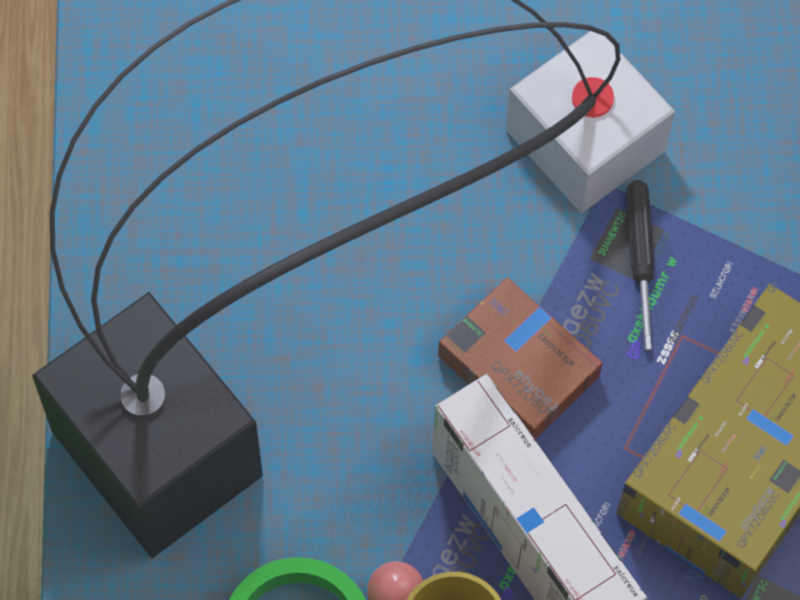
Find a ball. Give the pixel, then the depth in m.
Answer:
(393,582), 1.616 m

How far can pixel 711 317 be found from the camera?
1728mm

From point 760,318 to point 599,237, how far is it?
14.6cm

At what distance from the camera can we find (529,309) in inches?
66.87

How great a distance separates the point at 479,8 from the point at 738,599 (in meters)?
0.467

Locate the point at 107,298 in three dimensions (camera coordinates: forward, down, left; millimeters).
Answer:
(1731, -1, 200)

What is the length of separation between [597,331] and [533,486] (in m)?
0.176

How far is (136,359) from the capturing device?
5.231 feet

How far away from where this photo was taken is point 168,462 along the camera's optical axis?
156.9cm

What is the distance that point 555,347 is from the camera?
168.8 centimetres

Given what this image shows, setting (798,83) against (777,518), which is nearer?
(777,518)

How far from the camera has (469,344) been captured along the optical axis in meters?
1.688

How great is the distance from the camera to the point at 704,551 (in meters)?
1.623

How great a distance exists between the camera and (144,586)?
1654 millimetres

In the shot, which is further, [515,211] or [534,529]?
[515,211]

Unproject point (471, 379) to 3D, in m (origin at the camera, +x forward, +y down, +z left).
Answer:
(1.694, 0.053, -0.048)

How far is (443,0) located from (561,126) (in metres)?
0.220

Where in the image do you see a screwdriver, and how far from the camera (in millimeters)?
[641, 247], 1731 millimeters

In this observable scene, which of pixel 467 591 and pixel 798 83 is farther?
pixel 798 83
